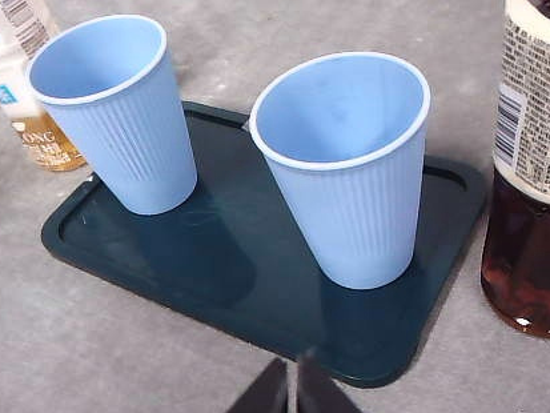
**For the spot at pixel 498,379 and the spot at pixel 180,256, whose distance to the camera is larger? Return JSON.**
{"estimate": "spot at pixel 180,256"}

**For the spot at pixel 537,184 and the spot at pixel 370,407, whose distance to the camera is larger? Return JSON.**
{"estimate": "spot at pixel 370,407"}

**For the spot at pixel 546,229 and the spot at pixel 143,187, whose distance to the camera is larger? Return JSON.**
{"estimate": "spot at pixel 143,187"}

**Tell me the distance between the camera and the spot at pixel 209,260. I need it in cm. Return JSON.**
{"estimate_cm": 36.5}

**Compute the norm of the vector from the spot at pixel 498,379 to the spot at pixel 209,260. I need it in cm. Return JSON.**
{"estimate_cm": 17.5}

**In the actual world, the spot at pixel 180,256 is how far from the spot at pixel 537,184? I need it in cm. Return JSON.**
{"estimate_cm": 22.0}

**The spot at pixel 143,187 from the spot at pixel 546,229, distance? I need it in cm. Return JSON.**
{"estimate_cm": 23.8}

